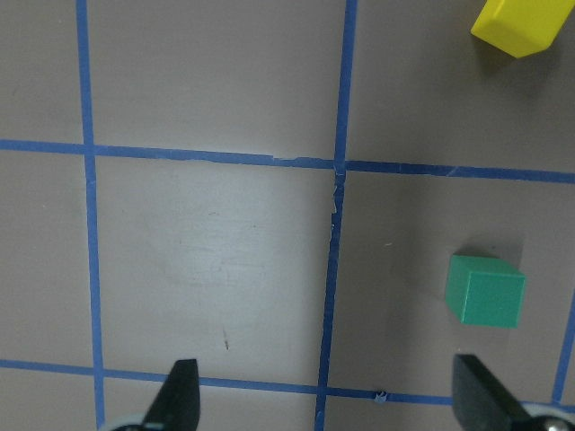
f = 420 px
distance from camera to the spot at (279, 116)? 38.0 centimetres
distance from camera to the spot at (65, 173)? 40.2 centimetres
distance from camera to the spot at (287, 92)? 37.6 centimetres
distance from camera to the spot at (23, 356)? 44.6 centimetres
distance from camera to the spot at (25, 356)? 44.6 centimetres
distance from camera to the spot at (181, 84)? 37.9 centimetres
